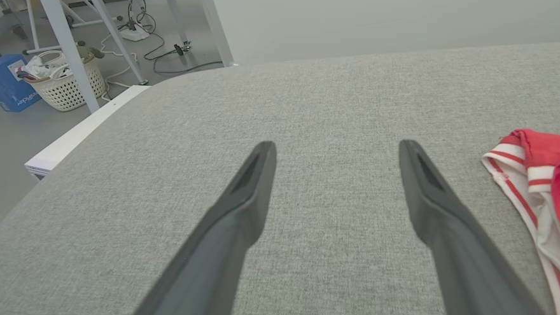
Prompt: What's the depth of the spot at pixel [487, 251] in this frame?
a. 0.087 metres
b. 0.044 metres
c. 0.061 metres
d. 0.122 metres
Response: c

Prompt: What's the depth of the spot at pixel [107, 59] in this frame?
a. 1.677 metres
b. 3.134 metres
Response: a

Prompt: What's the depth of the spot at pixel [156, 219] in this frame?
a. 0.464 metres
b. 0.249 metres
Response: b

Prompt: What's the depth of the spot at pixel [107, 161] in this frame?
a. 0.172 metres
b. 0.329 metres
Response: b

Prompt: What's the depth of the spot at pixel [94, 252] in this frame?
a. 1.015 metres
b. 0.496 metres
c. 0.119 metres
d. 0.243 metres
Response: d

